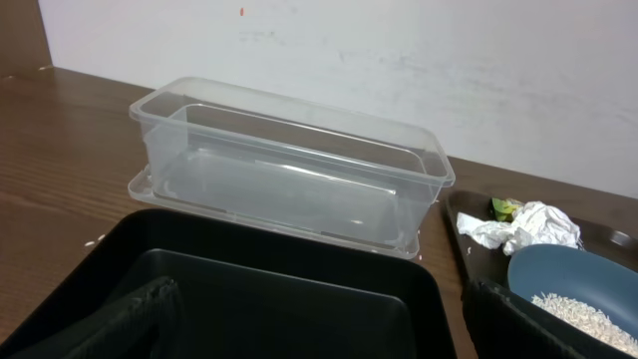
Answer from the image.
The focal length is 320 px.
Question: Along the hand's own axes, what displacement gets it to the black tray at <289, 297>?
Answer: left by 2.7 centimetres, down by 14.2 centimetres and forward by 13.6 centimetres

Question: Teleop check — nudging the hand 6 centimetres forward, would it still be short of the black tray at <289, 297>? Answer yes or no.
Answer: yes

